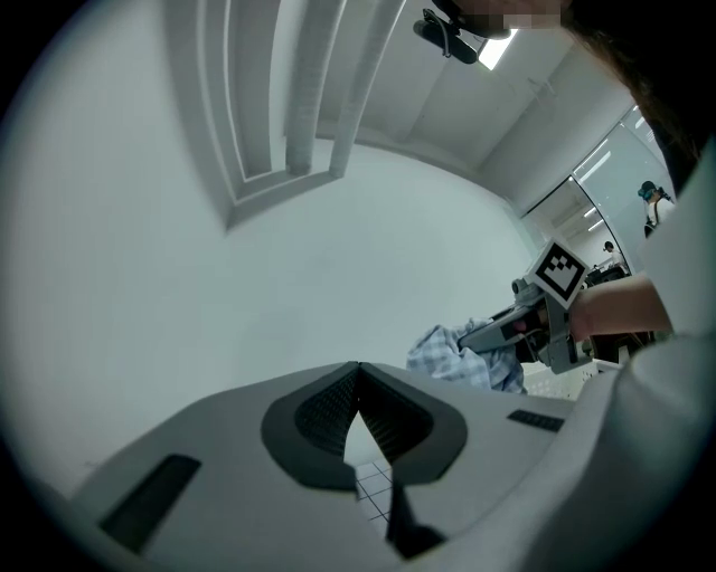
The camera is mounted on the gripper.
Question: At what distance from the camera does the spot at pixel <468, 361> appear? (in m) No need to be exact.
Answer: 0.18 m

Question: In this image, which is closer: the spot at pixel <441, 232> or the spot at pixel <311, 397>?
Answer: the spot at pixel <311, 397>

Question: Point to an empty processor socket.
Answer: empty processor socket not found

Question: Locate the cloth and estimate the distance from the camera (m).
Answer: <448, 352>, 0.21 m

